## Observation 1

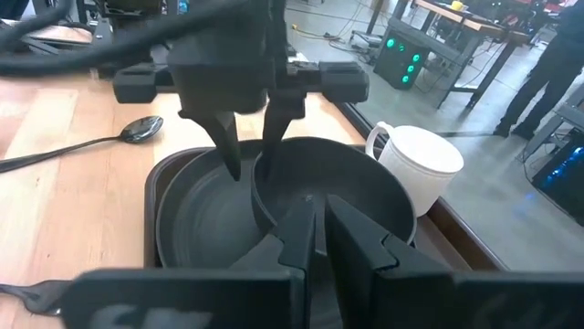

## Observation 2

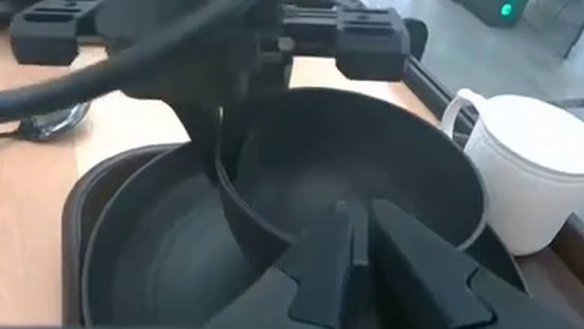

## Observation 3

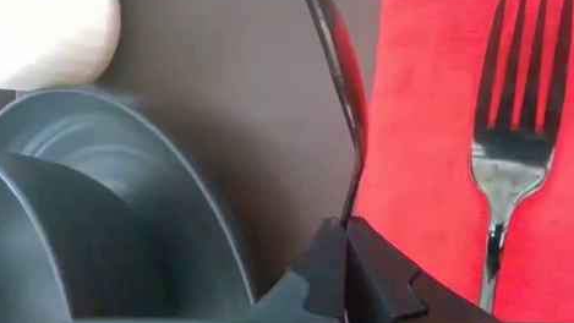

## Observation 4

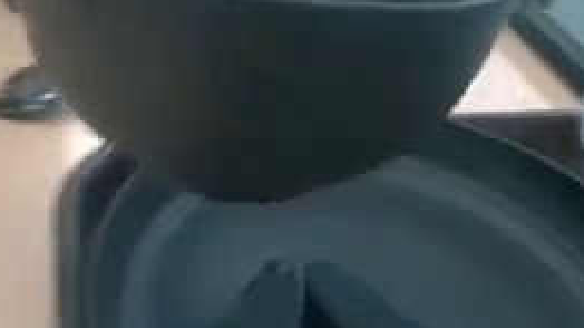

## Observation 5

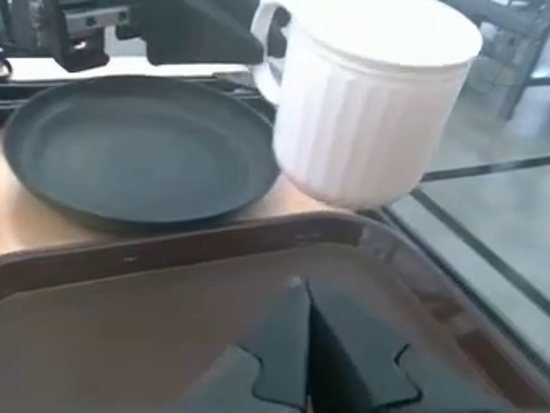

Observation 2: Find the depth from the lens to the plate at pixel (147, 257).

0.30 meters

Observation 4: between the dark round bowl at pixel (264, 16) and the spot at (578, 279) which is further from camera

The spot at (578, 279)

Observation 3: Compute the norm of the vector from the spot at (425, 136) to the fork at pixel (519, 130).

0.03 meters

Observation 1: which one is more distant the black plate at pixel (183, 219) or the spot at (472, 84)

The spot at (472, 84)

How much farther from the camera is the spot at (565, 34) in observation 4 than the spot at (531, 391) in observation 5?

0.21 meters

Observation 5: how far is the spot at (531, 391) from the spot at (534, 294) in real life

1.85 meters

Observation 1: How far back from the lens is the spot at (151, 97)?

0.22 meters

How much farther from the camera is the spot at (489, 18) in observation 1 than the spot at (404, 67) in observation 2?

2.89 meters

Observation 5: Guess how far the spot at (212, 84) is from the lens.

0.67 meters

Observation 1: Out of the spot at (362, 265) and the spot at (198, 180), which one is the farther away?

The spot at (198, 180)

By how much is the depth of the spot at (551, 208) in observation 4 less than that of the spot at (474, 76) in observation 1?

3.34 meters

